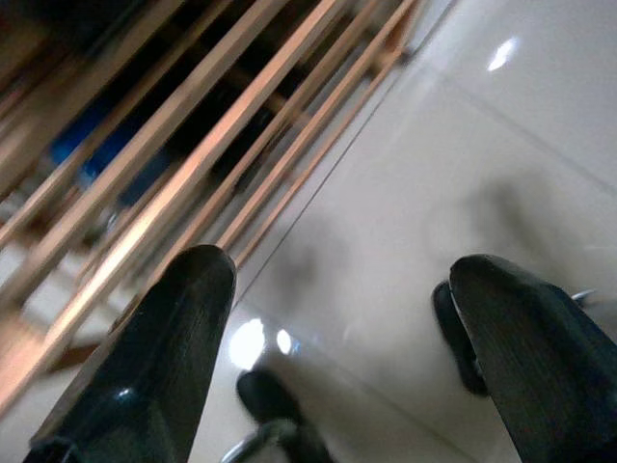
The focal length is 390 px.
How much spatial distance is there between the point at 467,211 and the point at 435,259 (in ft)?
0.371

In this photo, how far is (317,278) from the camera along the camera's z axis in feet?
2.269

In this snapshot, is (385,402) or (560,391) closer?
(560,391)

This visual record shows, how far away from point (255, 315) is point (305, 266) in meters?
0.120

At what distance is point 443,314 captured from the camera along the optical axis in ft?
2.112

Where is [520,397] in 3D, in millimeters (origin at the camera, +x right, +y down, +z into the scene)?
(39, 31, 73)

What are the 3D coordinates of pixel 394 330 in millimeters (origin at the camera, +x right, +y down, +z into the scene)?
(144, 173, 685)

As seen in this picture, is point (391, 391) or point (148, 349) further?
point (391, 391)

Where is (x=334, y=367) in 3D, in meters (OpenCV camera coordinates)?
(0.037, 0.234, 0.669)

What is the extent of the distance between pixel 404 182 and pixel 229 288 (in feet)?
2.232

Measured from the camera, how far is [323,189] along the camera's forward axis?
72.7cm

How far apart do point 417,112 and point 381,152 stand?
11.4 centimetres

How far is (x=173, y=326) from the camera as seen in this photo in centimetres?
6.5

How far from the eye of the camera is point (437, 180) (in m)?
0.744

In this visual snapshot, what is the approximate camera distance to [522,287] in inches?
2.97

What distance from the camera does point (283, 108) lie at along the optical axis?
0.548 meters

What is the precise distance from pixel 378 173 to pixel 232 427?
1.681ft

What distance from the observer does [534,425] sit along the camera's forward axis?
69 millimetres

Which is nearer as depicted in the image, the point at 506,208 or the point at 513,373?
the point at 513,373

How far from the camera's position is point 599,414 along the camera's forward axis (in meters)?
0.060

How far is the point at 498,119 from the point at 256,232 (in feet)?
1.740
